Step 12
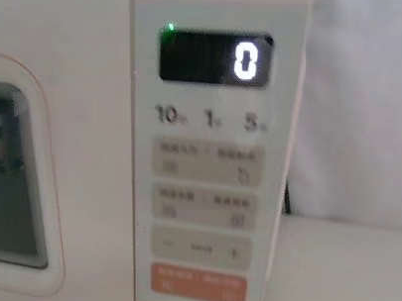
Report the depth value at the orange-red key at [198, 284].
23.9 centimeters

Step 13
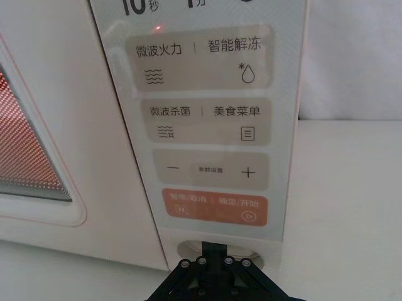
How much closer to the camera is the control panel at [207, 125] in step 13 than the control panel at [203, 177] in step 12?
9.8 centimeters

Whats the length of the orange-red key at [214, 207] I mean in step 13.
5.8 centimeters

